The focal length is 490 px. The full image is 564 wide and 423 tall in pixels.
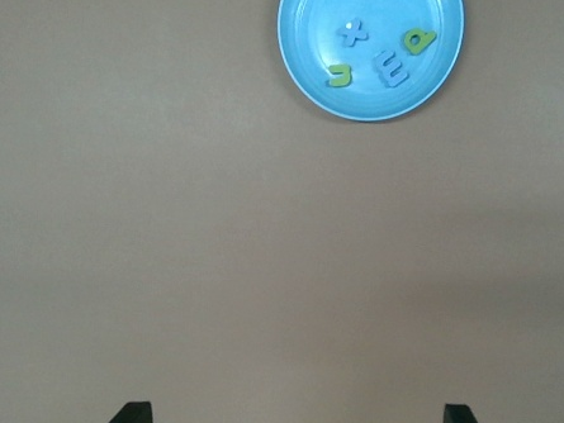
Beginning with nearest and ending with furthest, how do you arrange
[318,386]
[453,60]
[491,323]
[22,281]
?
1. [453,60]
2. [491,323]
3. [318,386]
4. [22,281]

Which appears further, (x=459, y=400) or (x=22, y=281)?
(x=22, y=281)

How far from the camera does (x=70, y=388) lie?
0.674 metres

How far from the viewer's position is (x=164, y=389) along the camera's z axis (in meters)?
0.654

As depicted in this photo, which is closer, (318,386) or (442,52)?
(442,52)

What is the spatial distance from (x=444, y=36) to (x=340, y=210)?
0.226 meters

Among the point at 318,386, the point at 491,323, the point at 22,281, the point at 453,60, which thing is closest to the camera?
the point at 453,60

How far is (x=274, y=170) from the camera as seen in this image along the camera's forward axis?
23.41 inches

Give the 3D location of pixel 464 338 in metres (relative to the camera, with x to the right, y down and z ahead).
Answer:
(0.227, 0.158, 0.583)

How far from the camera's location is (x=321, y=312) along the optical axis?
0.607 m

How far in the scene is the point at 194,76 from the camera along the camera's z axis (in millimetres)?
596

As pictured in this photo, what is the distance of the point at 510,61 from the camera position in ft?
1.765

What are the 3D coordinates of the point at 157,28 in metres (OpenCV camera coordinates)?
(-0.141, -0.210, 0.596)

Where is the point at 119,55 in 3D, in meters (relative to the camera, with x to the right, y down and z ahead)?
(-0.188, -0.182, 0.606)

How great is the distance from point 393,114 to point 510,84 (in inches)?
5.45

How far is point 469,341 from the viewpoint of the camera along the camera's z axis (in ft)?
1.912

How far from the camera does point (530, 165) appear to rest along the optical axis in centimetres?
54.7

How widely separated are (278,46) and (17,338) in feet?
1.673

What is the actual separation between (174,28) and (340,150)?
0.775ft

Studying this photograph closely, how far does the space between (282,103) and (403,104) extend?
0.459 feet

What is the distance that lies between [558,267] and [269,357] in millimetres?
374

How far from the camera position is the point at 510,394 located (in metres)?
0.583

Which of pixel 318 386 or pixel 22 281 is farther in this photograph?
pixel 22 281
